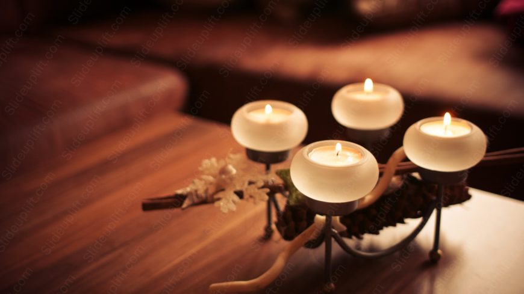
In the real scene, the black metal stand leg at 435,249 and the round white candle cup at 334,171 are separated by 0.148 m, point to point.
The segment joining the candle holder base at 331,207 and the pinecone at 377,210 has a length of 0.083 m.
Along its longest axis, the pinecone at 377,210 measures 0.164 m.
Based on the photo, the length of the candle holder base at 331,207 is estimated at 0.038 m.
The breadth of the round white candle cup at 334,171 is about 0.065 m.
